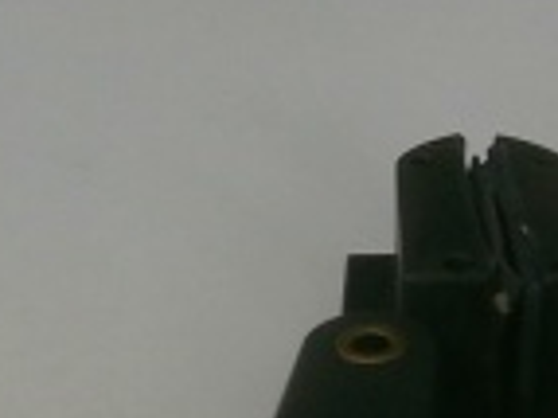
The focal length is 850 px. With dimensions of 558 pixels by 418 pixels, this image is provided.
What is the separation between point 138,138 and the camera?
290 mm

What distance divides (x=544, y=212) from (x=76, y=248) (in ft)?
0.669

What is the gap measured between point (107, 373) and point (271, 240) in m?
0.059

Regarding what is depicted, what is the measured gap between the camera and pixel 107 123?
0.971ft

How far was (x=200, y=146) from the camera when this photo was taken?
28.4 cm

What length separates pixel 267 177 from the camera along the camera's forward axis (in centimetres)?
27.3

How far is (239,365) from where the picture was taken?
0.783 feet

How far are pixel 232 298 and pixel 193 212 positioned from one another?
0.034m

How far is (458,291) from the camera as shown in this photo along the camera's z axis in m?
0.078

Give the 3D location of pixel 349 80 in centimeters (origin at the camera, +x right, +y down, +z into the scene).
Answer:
(2.5, -4.4, 29.0)

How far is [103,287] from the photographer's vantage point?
0.853 feet

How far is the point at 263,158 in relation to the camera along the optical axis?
10.90 inches

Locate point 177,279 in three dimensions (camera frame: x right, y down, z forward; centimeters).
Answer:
(-2.9, 2.0, 25.7)

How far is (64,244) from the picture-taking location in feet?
0.890

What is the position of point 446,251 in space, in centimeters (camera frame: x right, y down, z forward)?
(1.7, 0.4, 8.2)
